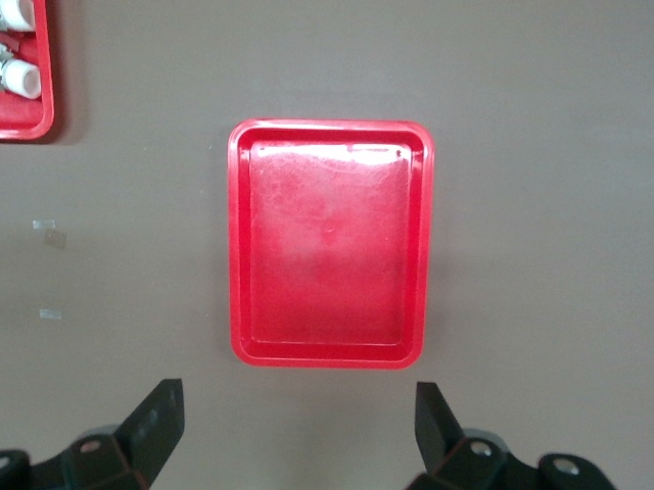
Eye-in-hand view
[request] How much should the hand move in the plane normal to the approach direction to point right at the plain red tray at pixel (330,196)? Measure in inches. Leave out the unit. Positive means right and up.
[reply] [0.6, 3.3]
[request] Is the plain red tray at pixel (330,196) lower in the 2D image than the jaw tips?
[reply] no
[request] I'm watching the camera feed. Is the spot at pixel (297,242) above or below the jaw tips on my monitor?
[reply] above
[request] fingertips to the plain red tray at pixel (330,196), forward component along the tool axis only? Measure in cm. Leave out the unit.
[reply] 38.9
